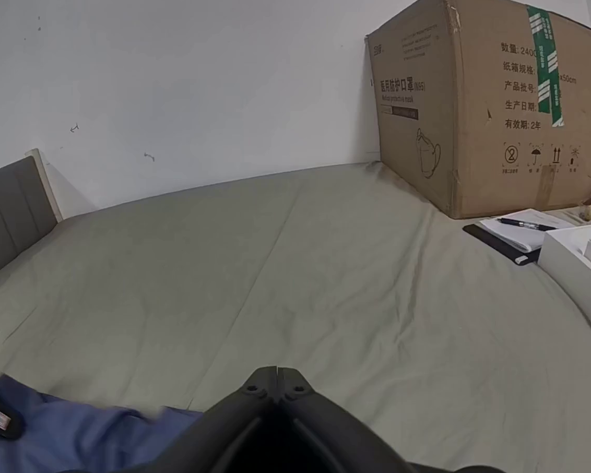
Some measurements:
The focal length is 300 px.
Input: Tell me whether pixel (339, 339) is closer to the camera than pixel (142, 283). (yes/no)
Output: yes
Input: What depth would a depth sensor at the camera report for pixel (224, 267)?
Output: roughly 536 mm
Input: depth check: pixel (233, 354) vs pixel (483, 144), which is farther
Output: pixel (483, 144)
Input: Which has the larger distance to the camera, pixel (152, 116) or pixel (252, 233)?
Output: pixel (152, 116)
